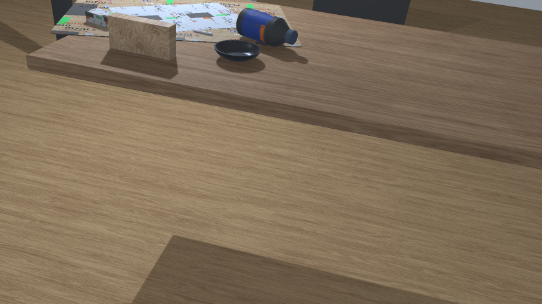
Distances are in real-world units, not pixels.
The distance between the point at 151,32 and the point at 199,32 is 18.5 centimetres.
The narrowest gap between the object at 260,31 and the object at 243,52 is 4.4 centimetres.
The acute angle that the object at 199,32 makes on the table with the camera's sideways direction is 20 degrees.
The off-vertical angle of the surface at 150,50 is 0 degrees.
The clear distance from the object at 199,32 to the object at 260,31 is 5.4 centimetres.
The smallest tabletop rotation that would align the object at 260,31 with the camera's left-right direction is 37 degrees.
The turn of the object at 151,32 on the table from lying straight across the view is 16 degrees.
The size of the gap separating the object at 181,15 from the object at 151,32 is 6.1 centimetres.
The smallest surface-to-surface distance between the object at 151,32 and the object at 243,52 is 7.3 centimetres.
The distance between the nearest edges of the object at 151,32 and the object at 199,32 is 14.9 centimetres.
